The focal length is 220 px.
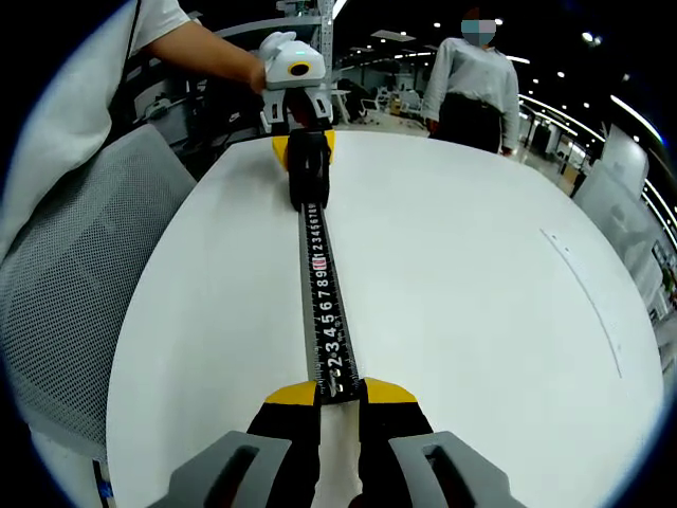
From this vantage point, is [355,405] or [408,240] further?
[408,240]

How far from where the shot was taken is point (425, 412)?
11.1 centimetres

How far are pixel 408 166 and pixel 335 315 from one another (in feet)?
1.027

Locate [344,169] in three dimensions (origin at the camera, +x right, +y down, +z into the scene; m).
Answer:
(0.005, -0.155, 0.331)

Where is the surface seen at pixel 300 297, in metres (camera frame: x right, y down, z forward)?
(-0.031, 0.023, 0.167)

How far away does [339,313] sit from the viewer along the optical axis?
0.487ft

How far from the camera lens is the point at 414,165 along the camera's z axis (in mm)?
354

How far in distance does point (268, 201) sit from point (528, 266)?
33.0 centimetres

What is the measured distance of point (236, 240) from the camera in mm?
213

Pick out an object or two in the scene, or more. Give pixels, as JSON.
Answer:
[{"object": "person", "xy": [473, 90]}, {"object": "grey mesh chair", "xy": [85, 285]}]

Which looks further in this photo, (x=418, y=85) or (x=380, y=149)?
(x=418, y=85)

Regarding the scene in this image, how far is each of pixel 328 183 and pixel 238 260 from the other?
0.129 metres

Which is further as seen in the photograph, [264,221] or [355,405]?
[264,221]

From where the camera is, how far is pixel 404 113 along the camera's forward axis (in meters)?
3.963

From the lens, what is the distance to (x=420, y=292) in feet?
0.562

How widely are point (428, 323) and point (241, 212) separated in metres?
0.238

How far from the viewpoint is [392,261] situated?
192mm

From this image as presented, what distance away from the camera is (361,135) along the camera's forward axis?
50.2cm
